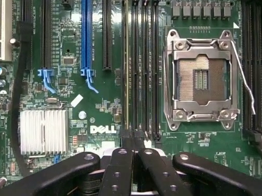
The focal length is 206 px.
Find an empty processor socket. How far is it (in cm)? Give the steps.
Pixel: (201, 74)
Endpoints: (201, 39), (201, 121)
Apparent size = 121 - 39 = 82 px
True size ≈ 8.2 cm
Depth = focal length · true size / apparent size = 206 · 8.2 / 82 = 20.6 cm
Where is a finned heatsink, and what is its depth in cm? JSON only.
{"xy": [43, 130], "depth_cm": 20.0}
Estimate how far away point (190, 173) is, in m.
0.096
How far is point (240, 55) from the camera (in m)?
0.211
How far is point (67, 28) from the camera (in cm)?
20.9
